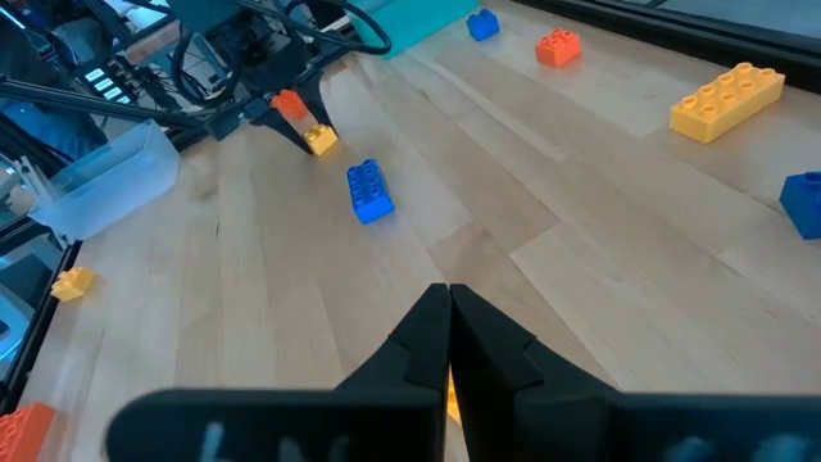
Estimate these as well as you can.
Which horizontal direction in the camera image points from the blue block seen at <372, 203> toward the yellow block seen at <745, 89>: right or left?
=> right
Suppose the blue block seen at <372, 203> and the orange-red block seen at <559, 45> trade spots. Would the blue block seen at <372, 203> then be the one farther left in the image?
=> no
With y growing downward, would a filter keeping objects whose y is greater than the y of the blue block seen at <372, 203> keep the yellow block seen at <745, 89>?
=> no
Suppose a camera move to centre the yellow block seen at <745, 89> is too large. Which side of centre will the yellow block seen at <745, 89> end up on, left or right?
=> left
Pulling the orange-red block seen at <559, 45> toward the side edge of the photo it's closest to: right or left?
=> right
